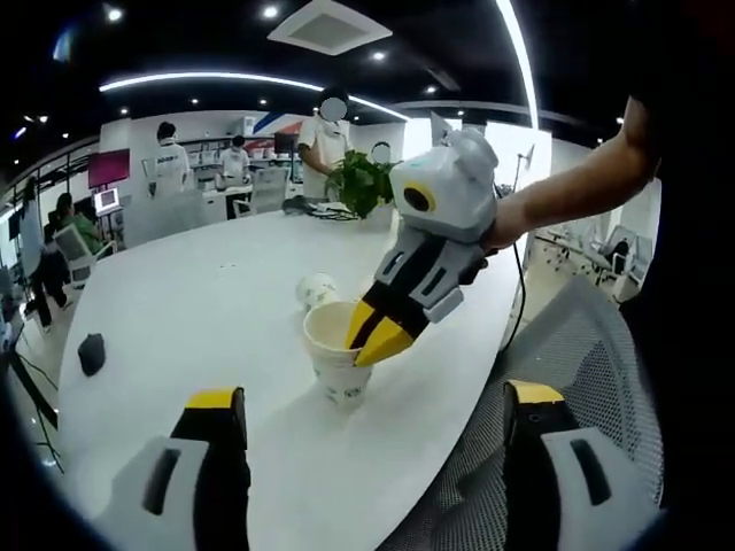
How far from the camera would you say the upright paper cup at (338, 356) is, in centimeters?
It's about 19.1 centimeters away.
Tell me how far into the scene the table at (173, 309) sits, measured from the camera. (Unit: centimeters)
Depth: 35.2 centimeters.
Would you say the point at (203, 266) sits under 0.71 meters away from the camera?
Yep
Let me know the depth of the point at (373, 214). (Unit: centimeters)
Roughly 91.8 centimeters from the viewpoint.
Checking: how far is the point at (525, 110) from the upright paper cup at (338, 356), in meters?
~5.808 meters
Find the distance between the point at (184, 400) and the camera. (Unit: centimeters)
The depth is 19.8 centimeters.
